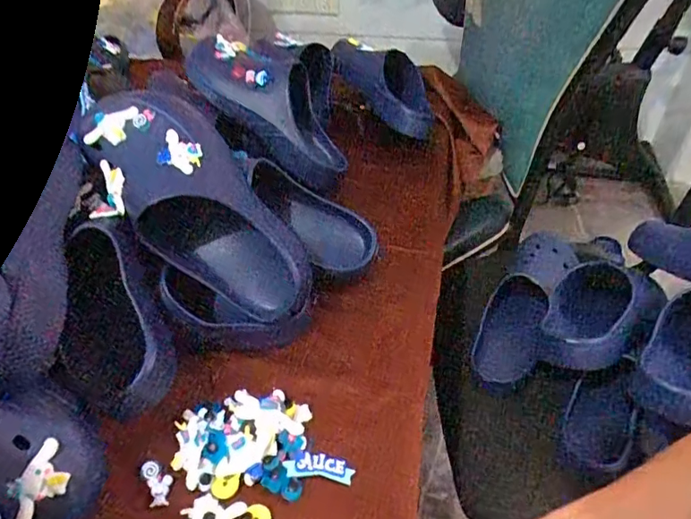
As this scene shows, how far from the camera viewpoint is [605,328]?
2.228 ft

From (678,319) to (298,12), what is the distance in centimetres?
209.7

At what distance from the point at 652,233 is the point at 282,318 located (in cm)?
60.9

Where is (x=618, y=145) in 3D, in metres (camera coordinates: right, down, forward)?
(1.082, -0.453, 2.043)

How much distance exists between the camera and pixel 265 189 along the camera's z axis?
22.94 inches

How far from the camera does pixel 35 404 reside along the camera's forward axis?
41.4 cm

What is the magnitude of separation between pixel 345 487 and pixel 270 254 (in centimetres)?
23.7

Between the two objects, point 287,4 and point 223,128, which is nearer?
point 223,128

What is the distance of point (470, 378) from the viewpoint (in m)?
0.764

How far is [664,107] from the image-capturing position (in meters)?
1.907

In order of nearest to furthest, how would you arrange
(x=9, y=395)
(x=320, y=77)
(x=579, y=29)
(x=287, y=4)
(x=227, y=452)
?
(x=9, y=395)
(x=227, y=452)
(x=579, y=29)
(x=320, y=77)
(x=287, y=4)

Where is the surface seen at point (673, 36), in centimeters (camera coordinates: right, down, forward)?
(96.0, -65.3, 150.5)

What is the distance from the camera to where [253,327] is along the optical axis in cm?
55.1

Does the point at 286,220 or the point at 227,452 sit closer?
the point at 227,452

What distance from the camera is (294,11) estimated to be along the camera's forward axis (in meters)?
2.272

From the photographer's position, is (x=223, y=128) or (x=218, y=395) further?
(x=223, y=128)

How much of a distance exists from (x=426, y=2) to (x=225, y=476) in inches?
67.56

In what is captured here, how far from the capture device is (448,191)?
1.031m

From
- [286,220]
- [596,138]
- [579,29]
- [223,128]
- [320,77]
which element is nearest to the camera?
[286,220]

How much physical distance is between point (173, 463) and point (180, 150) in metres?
0.303

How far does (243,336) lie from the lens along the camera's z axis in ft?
1.803

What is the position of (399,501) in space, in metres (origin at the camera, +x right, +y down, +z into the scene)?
(0.050, 0.224, 0.476)

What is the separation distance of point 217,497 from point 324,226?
12.45 inches
